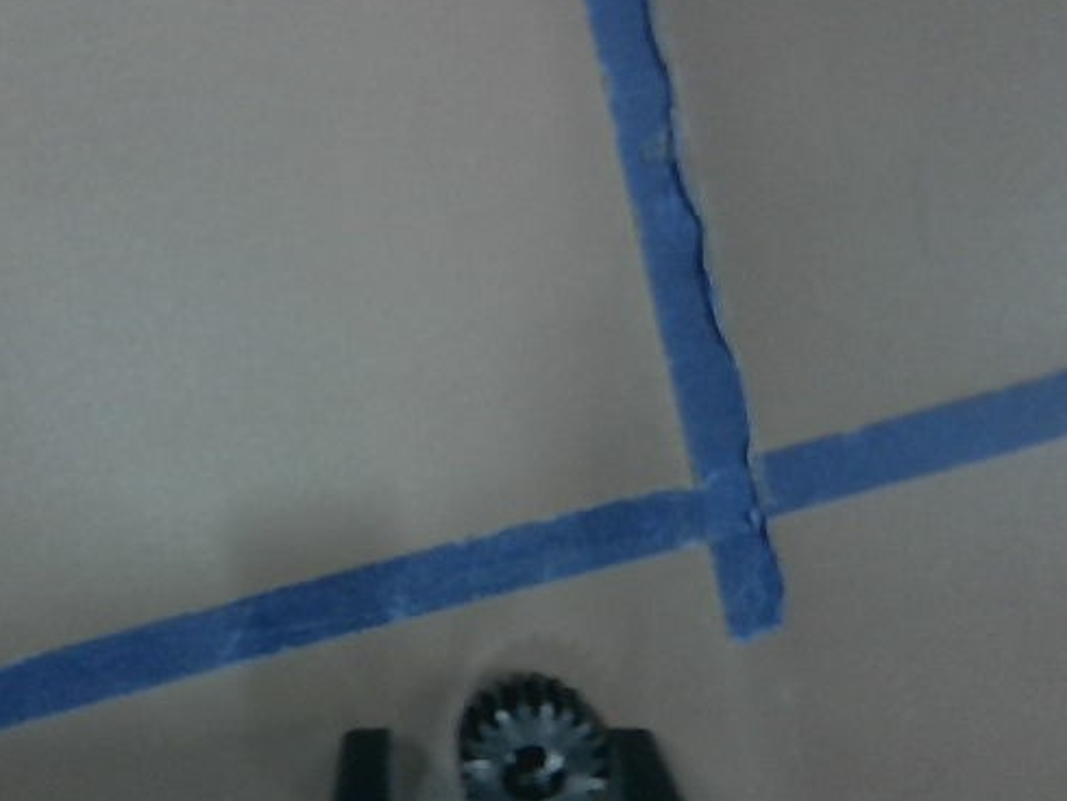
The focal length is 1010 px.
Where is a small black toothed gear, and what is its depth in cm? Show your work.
Pixel: (530, 738)
Opposite edges: (458, 753), (604, 753)
Size in the image = 604 − 458 = 146 px
True size ≈ 2.2 cm
Distance from the camera = focal length × true size ÷ size in the image = 1010 × 2.2 ÷ 146 = 15.2 cm
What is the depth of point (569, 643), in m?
0.15
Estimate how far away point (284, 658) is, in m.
0.15
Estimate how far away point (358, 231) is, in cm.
14.4
